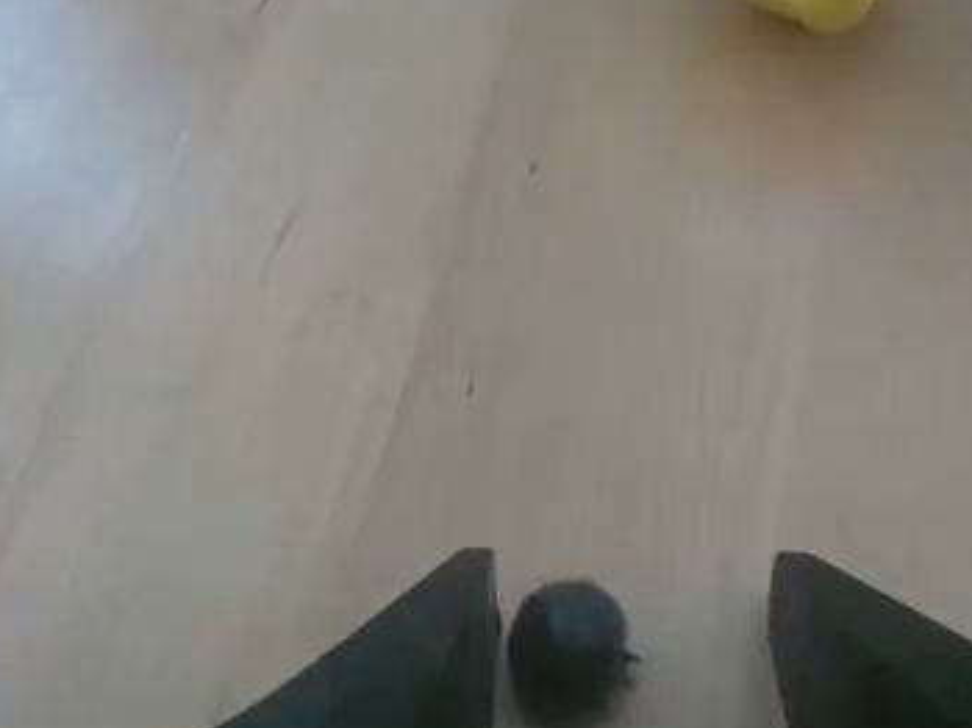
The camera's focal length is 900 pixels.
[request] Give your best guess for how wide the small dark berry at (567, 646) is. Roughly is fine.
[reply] It measures about 14mm.
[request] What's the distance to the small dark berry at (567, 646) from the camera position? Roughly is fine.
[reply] It's about 103mm away.
